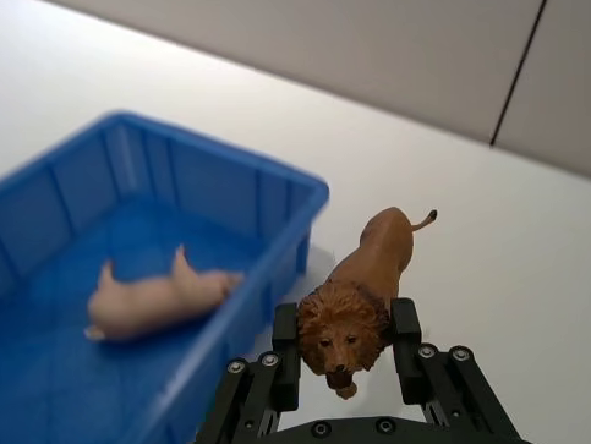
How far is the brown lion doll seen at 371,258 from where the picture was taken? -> Around 18.0 centimetres.
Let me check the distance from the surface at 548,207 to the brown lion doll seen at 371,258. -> Around 32.1 centimetres.
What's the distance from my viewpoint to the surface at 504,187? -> Around 44.2 centimetres.
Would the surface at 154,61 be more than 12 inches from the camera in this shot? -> Yes.
